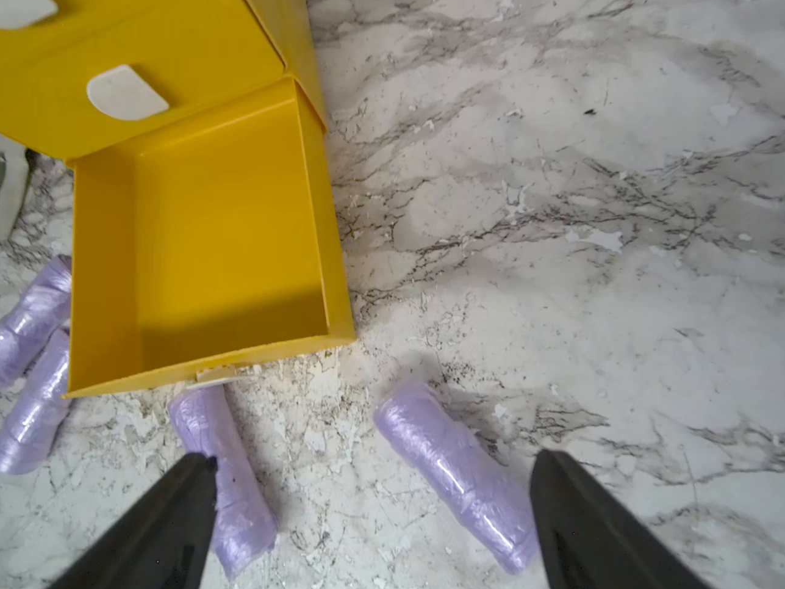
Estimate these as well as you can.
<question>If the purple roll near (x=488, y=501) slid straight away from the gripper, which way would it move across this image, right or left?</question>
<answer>right</answer>
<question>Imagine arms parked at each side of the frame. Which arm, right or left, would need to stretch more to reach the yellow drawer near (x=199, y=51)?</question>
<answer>right</answer>
